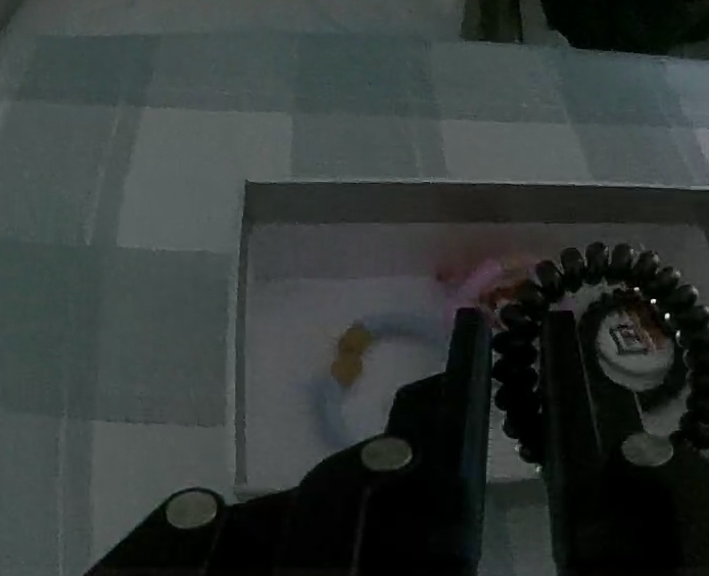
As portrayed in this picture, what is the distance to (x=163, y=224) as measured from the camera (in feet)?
0.828

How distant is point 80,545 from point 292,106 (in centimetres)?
21.0

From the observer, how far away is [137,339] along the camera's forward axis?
229 millimetres

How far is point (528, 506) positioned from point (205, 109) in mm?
217

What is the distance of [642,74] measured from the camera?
1.046 ft

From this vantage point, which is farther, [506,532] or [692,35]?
[692,35]

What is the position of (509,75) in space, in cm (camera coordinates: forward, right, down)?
(31.0, 8.0, -11.1)

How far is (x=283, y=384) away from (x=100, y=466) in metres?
0.075

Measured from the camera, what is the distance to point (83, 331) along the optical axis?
228 mm

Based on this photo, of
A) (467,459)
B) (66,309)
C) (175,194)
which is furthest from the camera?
(175,194)

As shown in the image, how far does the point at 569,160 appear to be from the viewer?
0.940 feet

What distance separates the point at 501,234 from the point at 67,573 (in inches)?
7.92

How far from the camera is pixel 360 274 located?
241 mm

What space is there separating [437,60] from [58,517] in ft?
0.903

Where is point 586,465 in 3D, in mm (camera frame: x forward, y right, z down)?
(79, 30, 25)

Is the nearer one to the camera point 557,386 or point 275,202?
point 557,386

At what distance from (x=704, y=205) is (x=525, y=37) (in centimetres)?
79.6

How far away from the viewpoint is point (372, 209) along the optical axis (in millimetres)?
210

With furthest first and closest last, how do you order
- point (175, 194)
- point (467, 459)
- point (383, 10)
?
point (383, 10)
point (175, 194)
point (467, 459)

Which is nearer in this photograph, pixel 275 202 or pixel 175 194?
pixel 275 202

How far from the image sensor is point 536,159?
0.935 ft

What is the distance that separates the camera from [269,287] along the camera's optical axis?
24.0cm

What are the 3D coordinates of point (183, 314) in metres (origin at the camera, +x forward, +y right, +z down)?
(0.236, -0.066, 0.011)
